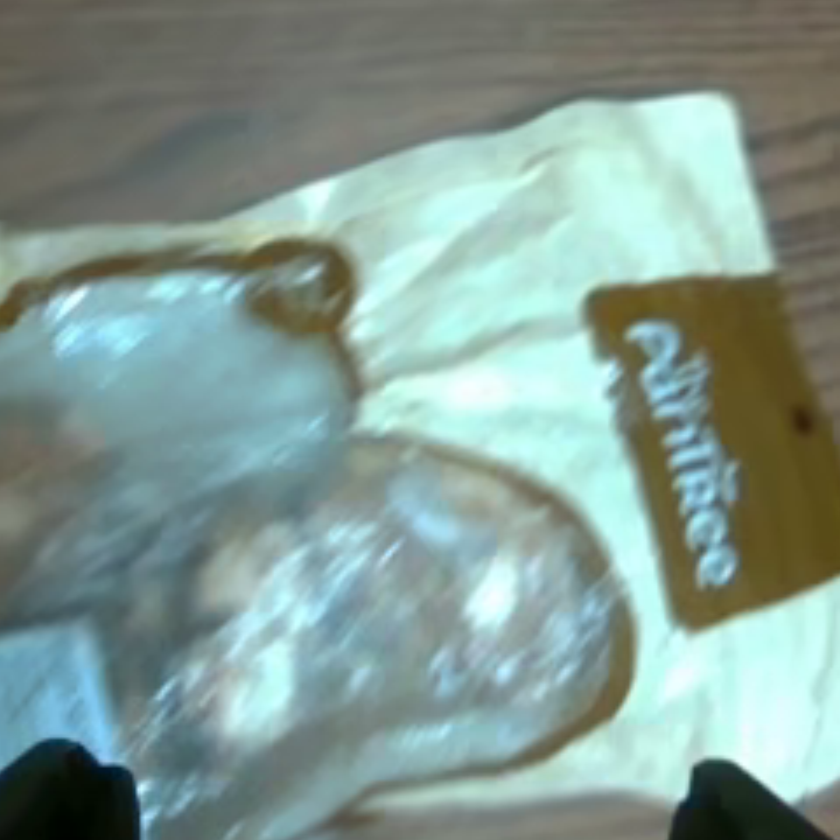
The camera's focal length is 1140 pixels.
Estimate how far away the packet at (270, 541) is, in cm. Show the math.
True size ≈ 12.7 cm
Opposite edges: (213, 223), (322, 830)
Apparent size = √((322 - 213)² + (830 - 223)²) = 617 px
Depth = focal length · true size / apparent size = 1140 · 12.7 / 617 = 23.5 cm
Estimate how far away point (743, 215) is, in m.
0.261
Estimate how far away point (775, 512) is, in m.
0.253
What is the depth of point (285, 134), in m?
0.245
